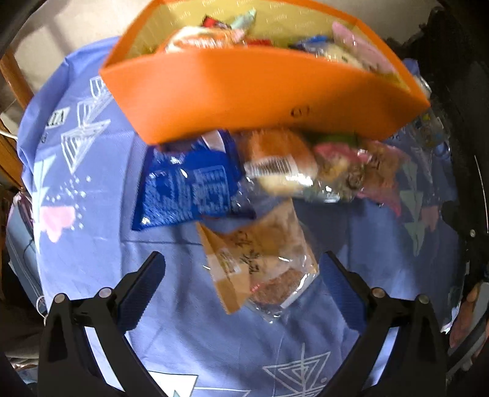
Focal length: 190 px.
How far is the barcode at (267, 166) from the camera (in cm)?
14.4
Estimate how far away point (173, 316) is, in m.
0.15
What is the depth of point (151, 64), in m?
0.09
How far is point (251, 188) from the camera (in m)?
0.14
